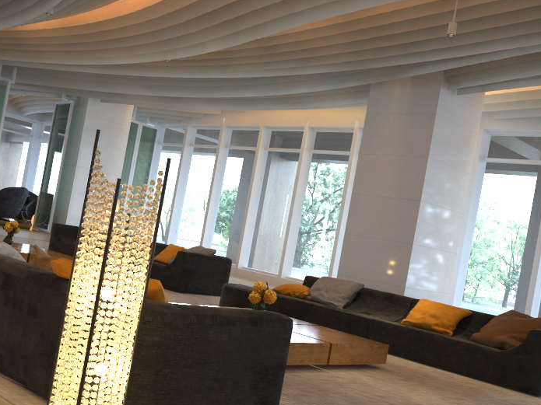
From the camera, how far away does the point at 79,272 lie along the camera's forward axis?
2.25m

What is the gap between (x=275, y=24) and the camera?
28.7ft

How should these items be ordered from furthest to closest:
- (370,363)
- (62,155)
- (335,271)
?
(62,155)
(335,271)
(370,363)

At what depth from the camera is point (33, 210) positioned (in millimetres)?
20211

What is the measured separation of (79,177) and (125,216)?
15010 millimetres

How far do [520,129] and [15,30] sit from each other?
364 inches

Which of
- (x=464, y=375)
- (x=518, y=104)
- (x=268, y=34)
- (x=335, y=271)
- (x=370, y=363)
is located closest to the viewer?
(x=370, y=363)

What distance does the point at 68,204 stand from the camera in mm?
16466

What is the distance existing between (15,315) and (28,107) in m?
19.2

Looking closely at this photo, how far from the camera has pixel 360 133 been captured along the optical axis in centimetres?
1395

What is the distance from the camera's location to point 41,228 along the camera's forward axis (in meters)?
16.8

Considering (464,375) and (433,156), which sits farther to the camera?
(433,156)

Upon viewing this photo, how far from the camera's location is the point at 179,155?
59.7 feet

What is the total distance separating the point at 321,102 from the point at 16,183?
1451cm

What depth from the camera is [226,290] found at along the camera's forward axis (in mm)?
8167

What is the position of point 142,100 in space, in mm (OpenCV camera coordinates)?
(-2902, -2299, 15839)

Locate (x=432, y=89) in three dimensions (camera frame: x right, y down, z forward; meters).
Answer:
(2.31, -1.61, 9.89)

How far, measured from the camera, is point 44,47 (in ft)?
42.6

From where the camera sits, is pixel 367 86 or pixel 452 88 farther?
pixel 367 86

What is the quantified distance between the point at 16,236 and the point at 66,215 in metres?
1.21

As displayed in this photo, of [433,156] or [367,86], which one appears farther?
[367,86]

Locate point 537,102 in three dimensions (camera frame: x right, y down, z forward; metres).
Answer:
(4.21, -1.57, 10.87)

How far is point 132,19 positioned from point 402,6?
14.8 ft
